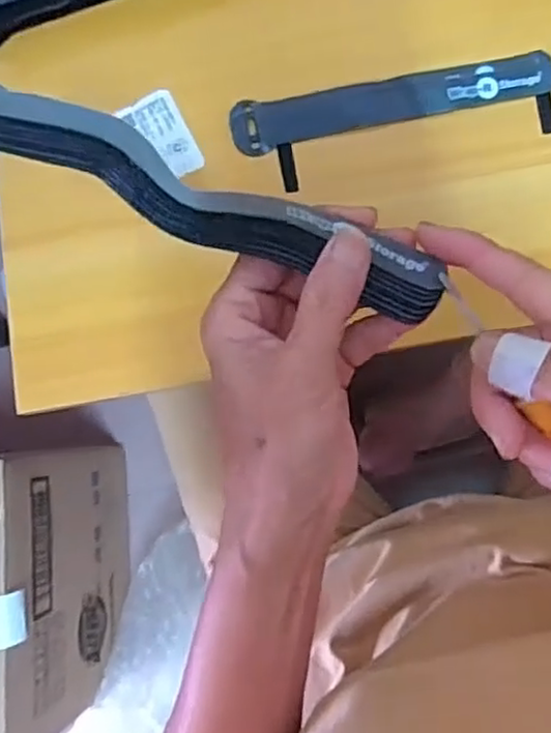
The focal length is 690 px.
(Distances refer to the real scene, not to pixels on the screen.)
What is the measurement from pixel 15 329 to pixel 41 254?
0.164 ft

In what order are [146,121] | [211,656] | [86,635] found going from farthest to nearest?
[86,635] > [146,121] > [211,656]

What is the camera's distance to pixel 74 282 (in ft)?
1.514

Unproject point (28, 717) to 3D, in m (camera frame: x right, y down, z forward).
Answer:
(-0.224, 0.322, 0.688)

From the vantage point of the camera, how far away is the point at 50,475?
768 mm

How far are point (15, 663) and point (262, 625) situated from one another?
1.587 feet

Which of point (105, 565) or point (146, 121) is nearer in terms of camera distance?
point (146, 121)

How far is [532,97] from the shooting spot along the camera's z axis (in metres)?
0.398

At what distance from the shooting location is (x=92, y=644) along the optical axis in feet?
2.702

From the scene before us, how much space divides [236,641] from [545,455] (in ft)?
0.460

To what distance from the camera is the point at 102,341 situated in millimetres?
467

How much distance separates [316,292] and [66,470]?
25.12 inches

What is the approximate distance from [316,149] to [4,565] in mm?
483

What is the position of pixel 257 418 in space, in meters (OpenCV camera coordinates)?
(-0.006, 0.018, 0.248)

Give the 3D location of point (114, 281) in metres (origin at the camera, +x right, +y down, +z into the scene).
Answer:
(-0.105, -0.058, 0.472)

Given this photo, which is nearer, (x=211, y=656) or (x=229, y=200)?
(x=229, y=200)

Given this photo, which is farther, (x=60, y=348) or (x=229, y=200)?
(x=60, y=348)

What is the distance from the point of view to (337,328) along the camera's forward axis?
244mm

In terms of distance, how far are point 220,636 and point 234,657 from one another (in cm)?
1.3

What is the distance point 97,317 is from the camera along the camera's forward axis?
1.526 feet

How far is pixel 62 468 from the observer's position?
2.638 ft

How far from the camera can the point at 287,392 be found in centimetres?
24.3

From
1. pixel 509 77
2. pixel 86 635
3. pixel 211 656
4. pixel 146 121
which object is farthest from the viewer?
pixel 86 635
